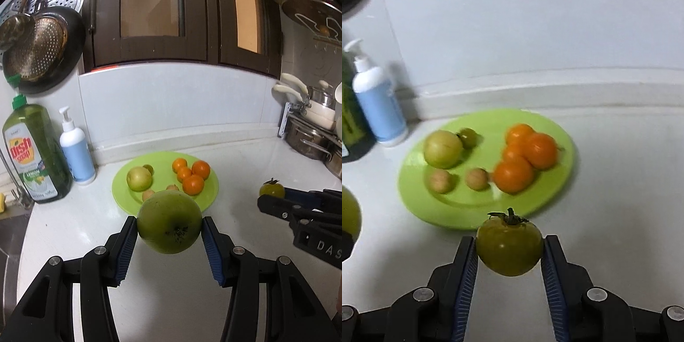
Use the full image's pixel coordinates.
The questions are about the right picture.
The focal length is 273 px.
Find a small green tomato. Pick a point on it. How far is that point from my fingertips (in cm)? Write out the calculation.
Where the fingertips would meet: pixel (510, 244), depth ≈ 12.9 cm
Small green tomato: pixel (509, 246), depth ≈ 10.8 cm
Ahead = object depth − fingertip depth = 10.8 − 12.9 = -2.1 cm
Right of the fingertips ≈ -0.1 cm
Down from the fingertips ≈ -0.5 cm
Straight-line distance = √(ahead² + right² + down²) = √((-2.1)² + (-0.1)² + (-0.5)²) = 2.2 cm
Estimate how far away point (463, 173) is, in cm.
34.1
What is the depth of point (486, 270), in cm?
23.9
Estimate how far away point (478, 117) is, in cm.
41.3
